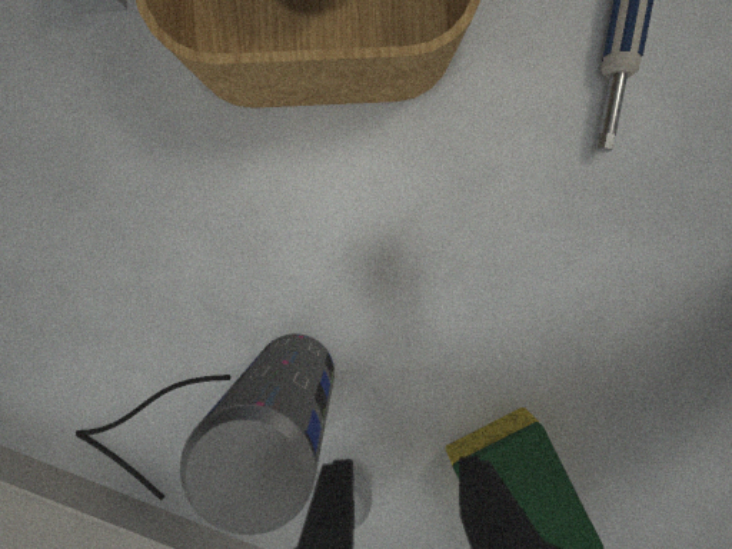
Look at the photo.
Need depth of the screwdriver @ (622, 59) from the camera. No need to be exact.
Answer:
The screwdriver @ (622, 59) sits about 27 centimetres away.
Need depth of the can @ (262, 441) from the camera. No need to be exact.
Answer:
The can @ (262, 441) sits about 17 centimetres away.
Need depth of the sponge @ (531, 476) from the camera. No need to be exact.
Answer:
The sponge @ (531, 476) sits about 28 centimetres away.
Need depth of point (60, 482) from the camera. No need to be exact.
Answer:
Point (60, 482) sits about 29 centimetres away.
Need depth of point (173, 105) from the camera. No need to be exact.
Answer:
Point (173, 105) sits about 29 centimetres away.
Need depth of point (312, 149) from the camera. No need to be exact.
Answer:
Point (312, 149) sits about 29 centimetres away.
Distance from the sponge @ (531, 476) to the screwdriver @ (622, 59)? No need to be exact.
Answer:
Around 26 centimetres, point to point.
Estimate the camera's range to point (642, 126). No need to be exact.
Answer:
About 29 centimetres.
